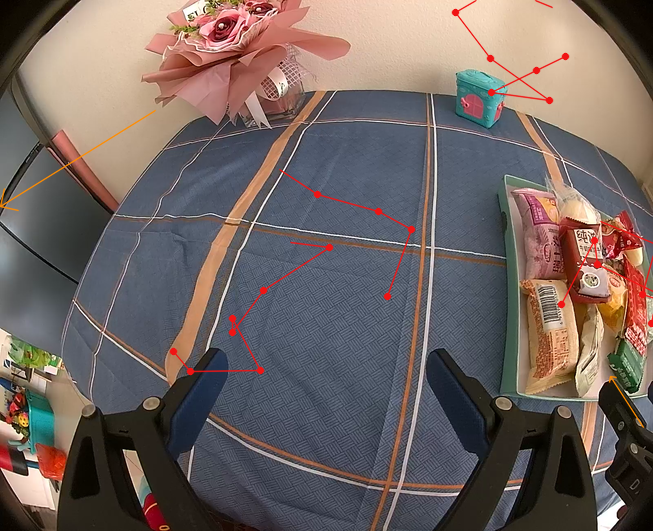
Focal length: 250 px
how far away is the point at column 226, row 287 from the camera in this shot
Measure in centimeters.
25.2 centimetres
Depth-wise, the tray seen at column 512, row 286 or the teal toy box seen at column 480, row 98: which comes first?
the tray
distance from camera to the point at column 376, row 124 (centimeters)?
32.9 centimetres
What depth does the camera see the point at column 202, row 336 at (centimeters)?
23.1 centimetres
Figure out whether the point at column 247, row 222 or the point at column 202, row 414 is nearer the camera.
the point at column 202, row 414
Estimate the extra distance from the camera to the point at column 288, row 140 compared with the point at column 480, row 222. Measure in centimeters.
12.6 centimetres
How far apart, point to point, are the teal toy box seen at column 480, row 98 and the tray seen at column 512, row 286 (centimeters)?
31.7 centimetres
